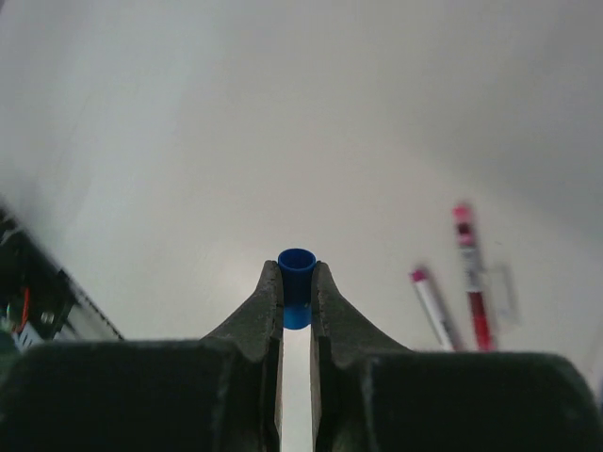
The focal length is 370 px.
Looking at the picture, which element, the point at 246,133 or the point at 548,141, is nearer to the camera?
the point at 548,141

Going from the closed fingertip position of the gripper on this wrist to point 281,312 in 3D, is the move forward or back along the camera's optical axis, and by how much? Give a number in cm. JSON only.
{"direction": "back", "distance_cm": 5.0}

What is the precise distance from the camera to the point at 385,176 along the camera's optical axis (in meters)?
0.28

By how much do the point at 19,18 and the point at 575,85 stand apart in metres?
0.62

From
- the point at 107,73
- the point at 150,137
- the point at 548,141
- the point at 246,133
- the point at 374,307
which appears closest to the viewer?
the point at 548,141

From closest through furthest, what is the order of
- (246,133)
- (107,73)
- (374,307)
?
1. (374,307)
2. (246,133)
3. (107,73)

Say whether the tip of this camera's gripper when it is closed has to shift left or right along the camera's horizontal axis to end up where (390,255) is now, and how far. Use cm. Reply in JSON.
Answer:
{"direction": "right", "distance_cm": 6.7}

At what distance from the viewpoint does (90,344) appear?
0.04 metres

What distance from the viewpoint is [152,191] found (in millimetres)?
378

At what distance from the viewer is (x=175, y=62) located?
368 mm

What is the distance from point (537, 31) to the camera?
24.4 centimetres

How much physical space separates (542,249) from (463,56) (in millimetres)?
146

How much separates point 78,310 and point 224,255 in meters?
0.21

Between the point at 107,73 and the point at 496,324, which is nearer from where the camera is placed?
the point at 496,324

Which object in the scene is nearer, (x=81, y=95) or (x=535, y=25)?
(x=535, y=25)

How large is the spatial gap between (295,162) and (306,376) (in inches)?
7.08

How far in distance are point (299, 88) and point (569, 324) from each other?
263 mm

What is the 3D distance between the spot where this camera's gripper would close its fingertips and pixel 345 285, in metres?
0.15

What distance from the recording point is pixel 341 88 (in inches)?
11.74

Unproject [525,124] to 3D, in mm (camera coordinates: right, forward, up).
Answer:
(149, 246, 68)

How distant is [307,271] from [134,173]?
0.32 meters

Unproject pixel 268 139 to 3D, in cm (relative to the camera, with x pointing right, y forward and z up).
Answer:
(-3.2, 32.4, 7.6)

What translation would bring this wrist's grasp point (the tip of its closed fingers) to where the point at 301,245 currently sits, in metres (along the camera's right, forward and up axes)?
(-0.001, 0.161, 0.000)

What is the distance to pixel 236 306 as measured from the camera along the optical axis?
334 millimetres

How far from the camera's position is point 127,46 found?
15.54 inches

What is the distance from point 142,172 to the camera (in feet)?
1.26

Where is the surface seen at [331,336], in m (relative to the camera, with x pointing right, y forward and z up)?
(0.006, 0.079, -0.024)
